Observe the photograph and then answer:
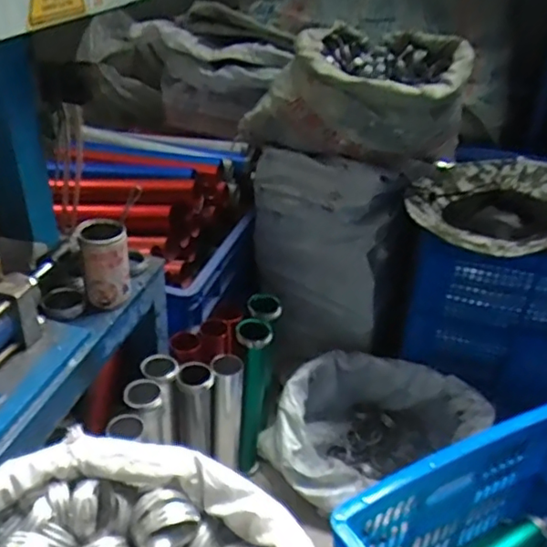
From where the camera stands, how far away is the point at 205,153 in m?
1.303

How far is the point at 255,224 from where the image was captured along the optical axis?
1294 millimetres

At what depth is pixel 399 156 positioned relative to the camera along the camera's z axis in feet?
3.696

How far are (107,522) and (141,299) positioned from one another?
0.386m

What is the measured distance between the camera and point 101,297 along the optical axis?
80.4 cm

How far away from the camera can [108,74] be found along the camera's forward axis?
5.218 feet

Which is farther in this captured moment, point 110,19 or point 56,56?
point 56,56

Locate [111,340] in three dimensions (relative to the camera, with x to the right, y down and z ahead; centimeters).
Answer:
(-22.5, 9.3, 80.6)

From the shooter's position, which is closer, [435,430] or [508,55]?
[435,430]

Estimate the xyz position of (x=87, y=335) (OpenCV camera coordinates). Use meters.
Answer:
(-0.244, 0.080, 0.759)

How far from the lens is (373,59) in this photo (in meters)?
1.231

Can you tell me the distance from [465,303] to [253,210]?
490 mm

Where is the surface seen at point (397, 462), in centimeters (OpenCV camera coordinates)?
(25.8, 39.3, 120.5)

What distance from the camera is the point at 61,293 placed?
81.7 centimetres

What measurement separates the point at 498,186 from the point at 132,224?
0.699m

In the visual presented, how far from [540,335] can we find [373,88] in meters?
0.557

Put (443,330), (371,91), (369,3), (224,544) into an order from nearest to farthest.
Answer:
(224,544), (371,91), (443,330), (369,3)

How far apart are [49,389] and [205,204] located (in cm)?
62.4

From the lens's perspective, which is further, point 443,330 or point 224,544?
point 443,330

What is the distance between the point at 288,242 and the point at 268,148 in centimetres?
20.8

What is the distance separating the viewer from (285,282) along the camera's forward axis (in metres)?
1.314

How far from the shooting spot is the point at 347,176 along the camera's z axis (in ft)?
3.840

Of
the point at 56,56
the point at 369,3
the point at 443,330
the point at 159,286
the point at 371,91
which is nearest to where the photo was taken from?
the point at 159,286
